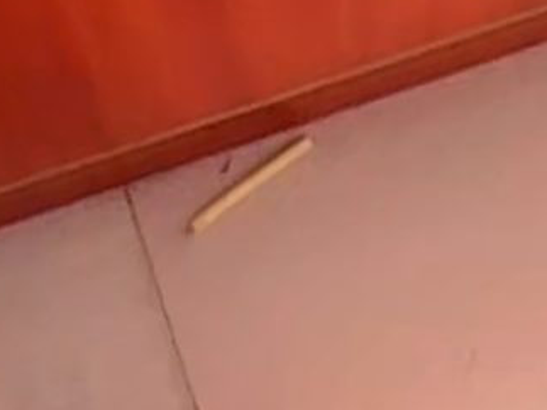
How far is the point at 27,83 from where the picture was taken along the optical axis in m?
0.450

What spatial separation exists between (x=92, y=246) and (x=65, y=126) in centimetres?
18.4

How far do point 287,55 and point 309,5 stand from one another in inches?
1.35

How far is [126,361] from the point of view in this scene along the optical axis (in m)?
0.640

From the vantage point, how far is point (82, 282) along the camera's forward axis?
2.143 feet

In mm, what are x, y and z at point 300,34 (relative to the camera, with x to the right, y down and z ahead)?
(11, -69, 487)

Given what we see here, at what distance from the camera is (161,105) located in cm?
49.4

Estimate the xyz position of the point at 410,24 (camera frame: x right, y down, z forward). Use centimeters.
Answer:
(5.9, -7.8, 51.5)

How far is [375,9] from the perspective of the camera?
19.15 inches

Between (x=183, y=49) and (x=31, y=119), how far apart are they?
69 millimetres

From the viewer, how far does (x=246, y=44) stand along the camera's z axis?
479 mm

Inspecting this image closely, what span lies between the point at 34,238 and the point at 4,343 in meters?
0.060

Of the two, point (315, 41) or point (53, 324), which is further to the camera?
point (53, 324)

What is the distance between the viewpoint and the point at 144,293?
0.648m

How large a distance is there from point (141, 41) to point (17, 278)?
0.823ft

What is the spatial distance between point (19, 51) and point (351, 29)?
0.466ft

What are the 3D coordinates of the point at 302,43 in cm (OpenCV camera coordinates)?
(1.2, -6.7, 49.3)

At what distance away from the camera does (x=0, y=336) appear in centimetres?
64.8

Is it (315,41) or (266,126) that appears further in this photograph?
(266,126)

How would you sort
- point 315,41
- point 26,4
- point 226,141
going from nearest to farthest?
point 26,4 < point 315,41 < point 226,141

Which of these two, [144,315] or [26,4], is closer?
[26,4]

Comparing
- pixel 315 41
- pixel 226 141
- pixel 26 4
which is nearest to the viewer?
pixel 26 4

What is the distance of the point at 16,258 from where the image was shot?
0.658 metres
